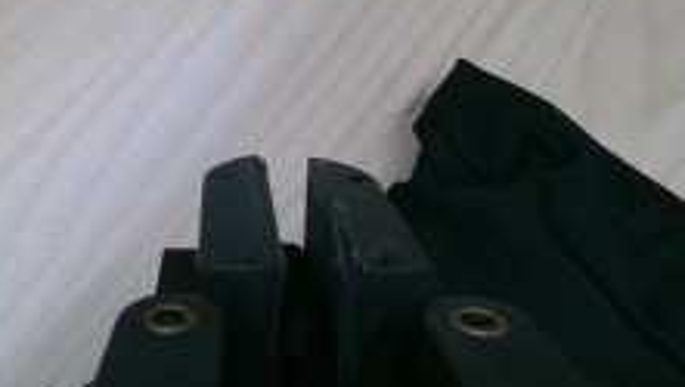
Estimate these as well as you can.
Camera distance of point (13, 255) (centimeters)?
16.7 cm
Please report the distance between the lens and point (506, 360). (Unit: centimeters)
7.3 cm
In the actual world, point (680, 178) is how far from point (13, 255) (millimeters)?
186 mm
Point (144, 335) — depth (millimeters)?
70 mm
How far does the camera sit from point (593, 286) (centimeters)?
18.9 cm
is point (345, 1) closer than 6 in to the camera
No
